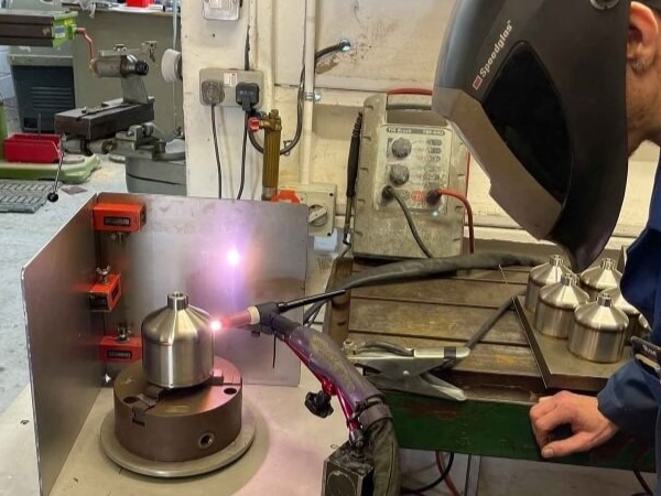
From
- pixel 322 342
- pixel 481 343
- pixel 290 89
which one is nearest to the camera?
pixel 322 342

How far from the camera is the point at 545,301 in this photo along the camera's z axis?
112 cm

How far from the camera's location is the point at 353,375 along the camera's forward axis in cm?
88

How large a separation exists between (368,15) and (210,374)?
102 cm

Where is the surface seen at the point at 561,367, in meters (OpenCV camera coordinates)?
(0.34, 0.18, 1.03)

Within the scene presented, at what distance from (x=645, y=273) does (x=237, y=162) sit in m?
1.17

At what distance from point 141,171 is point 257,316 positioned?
1.35m

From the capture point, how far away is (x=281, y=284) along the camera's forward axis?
47.5 inches

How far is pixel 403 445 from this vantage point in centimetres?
101

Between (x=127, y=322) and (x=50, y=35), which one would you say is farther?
(x=50, y=35)

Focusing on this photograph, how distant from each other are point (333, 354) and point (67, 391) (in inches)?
16.5

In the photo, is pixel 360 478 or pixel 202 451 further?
pixel 202 451

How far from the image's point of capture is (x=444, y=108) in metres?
0.78

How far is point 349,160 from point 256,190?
31 centimetres

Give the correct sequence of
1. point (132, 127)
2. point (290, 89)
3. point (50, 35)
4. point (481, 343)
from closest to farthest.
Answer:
point (481, 343) < point (290, 89) < point (132, 127) < point (50, 35)

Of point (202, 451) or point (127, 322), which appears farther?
point (127, 322)

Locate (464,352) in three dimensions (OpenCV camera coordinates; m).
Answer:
(0.19, 0.15, 1.02)

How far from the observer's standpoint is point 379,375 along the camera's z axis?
99 cm

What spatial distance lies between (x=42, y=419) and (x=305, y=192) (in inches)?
36.0

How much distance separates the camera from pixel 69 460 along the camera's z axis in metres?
1.05

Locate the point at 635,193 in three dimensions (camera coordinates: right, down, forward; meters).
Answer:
(0.78, -0.14, 1.78)

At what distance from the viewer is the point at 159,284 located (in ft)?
4.03

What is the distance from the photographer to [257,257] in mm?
1195
